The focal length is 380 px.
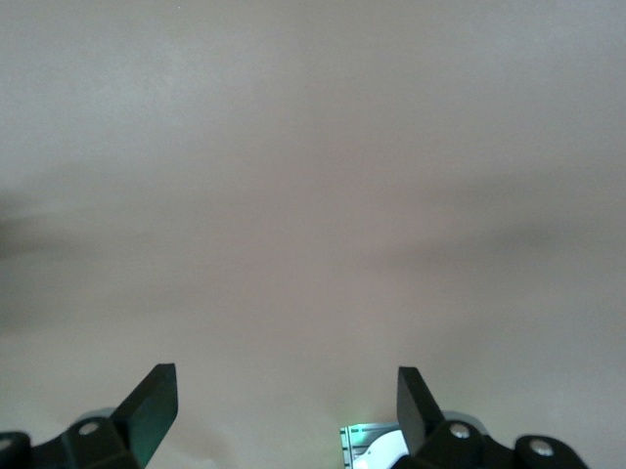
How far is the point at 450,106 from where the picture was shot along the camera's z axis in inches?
19.75

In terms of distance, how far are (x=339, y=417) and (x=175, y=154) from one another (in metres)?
0.52

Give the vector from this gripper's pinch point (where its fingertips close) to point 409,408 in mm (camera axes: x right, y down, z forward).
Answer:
(43, -1, -36)

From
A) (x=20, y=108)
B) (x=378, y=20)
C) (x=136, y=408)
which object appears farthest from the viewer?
(x=20, y=108)

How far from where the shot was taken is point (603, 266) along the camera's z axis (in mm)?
567

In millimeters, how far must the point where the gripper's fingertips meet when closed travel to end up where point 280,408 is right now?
558

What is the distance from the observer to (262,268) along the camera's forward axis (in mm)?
579

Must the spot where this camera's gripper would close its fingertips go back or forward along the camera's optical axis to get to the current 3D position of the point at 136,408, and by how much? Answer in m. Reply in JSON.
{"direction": "back", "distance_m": 0.047}

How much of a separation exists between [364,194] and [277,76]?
0.20 meters

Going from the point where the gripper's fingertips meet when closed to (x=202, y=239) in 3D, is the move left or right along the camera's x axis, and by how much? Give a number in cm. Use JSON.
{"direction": "left", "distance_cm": 15.8}

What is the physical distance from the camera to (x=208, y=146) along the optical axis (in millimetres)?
523

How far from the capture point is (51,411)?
67.2 centimetres

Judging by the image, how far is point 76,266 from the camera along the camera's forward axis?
583mm

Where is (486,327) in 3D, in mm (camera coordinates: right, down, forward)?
(275, 148, 605)

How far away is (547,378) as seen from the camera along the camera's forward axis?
633 mm

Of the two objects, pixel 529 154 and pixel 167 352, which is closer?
pixel 529 154

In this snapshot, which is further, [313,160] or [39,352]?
[39,352]

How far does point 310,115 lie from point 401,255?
9.53 inches

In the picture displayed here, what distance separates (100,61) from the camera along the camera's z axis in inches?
19.32

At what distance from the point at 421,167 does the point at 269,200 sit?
8.62 inches

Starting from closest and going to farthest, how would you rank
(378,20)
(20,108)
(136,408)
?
(136,408) < (378,20) < (20,108)

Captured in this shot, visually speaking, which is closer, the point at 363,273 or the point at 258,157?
the point at 258,157

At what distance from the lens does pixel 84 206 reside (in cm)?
55.2

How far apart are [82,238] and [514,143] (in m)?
0.64

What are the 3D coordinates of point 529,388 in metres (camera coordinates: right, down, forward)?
(0.366, 0.261, 0.640)

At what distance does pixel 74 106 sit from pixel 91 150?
0.06m

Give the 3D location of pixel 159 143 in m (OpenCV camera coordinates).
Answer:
(-0.216, -0.129, 0.522)
